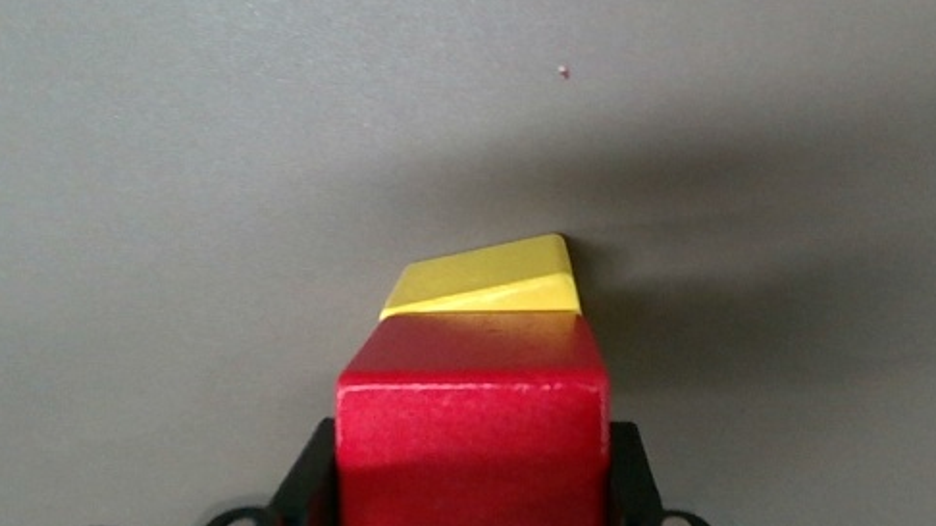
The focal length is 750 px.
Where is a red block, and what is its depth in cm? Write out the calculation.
Position in the image: (472, 415)
Opposite edges: (339, 472), (605, 472)
Apparent size = 605 − 339 = 266 px
Physical size ≈ 4.7 cm
Depth = focal length × physical size ÷ apparent size = 750 × 4.7 ÷ 266 = 13.3 cm
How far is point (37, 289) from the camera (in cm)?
23.0
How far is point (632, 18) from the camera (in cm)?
22.3
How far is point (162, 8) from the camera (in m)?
0.22
